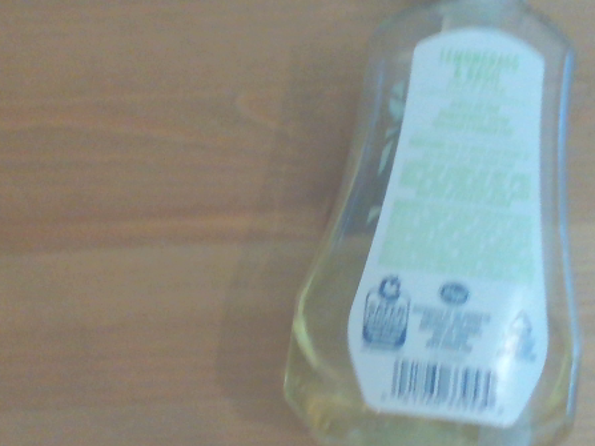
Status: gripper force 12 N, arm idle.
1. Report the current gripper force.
12 N
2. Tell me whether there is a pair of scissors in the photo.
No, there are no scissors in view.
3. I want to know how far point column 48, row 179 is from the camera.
236 mm.
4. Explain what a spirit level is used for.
A spirit level is used to check whether a surface is perfectly horizontal or vertical.
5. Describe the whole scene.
A clear bottle holding a pale yellow liquid is on the right side of a brown wooden surface. It has a white label with green print, a barcode and some small dark markings. The image is blurry and the rest of the surface is empty.
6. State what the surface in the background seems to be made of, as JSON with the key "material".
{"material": "wood"}
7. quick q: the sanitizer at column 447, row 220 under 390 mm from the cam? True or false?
True.
